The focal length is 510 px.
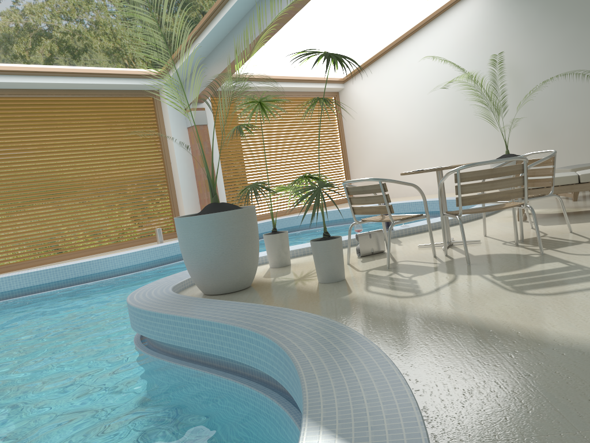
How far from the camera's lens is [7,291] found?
284 inches

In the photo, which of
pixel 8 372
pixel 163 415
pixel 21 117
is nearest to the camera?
pixel 163 415

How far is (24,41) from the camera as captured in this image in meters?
16.6

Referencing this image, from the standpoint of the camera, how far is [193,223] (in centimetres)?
385

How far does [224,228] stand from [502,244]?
7.78ft

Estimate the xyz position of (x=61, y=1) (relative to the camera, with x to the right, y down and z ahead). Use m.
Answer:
(-7.99, -7.52, 17.48)

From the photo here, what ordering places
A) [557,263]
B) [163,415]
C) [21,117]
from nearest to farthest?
[163,415] → [557,263] → [21,117]

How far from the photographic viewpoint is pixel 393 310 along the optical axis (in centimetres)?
285

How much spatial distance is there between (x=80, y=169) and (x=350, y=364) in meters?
8.75

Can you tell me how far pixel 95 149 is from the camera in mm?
9639

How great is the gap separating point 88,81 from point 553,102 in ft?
28.6

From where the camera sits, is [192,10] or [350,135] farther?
[192,10]

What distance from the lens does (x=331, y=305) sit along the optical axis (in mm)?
3171

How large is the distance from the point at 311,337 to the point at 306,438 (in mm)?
911

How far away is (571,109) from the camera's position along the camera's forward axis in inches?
381

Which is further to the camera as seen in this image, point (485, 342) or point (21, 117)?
point (21, 117)

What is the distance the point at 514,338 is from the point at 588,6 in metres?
9.35

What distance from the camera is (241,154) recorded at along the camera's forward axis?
469 inches

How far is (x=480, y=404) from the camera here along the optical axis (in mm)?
1639

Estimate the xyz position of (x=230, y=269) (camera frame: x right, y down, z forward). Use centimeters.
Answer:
(-49, 36, 390)

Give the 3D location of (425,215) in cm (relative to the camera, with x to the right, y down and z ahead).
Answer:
(109, -5, 425)

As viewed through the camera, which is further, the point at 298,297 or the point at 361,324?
the point at 298,297

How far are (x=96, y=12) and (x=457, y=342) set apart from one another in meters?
19.6
